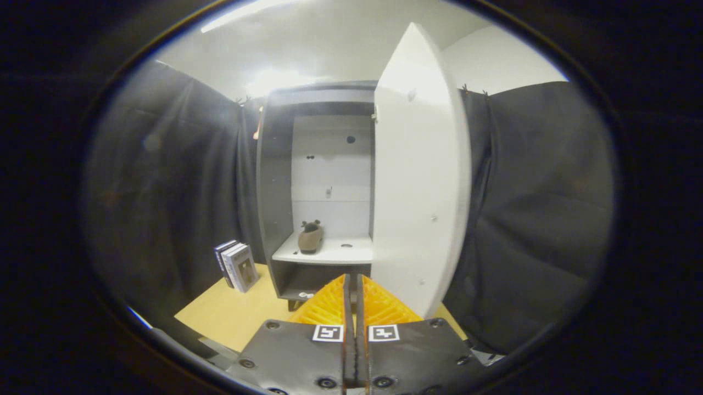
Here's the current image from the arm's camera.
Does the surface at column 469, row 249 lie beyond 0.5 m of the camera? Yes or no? Yes.
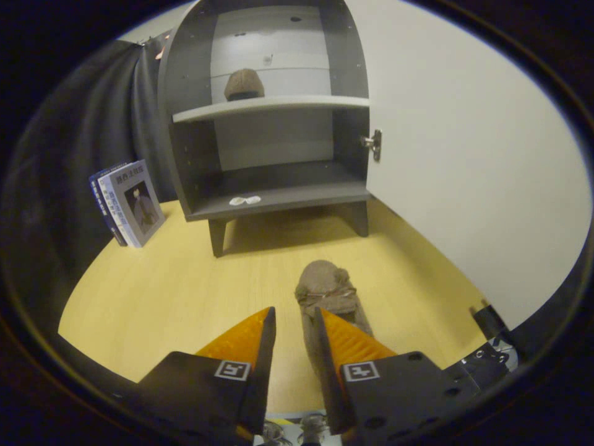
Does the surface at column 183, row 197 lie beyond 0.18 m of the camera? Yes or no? Yes.
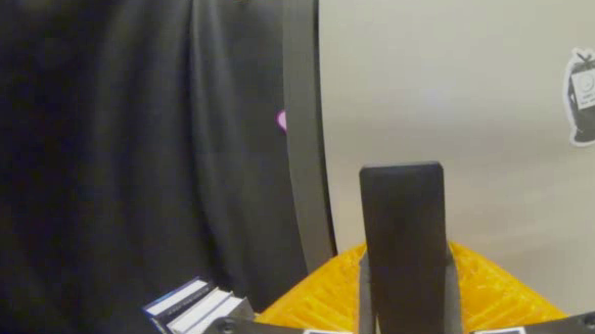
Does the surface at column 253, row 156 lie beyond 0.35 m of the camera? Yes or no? Yes.
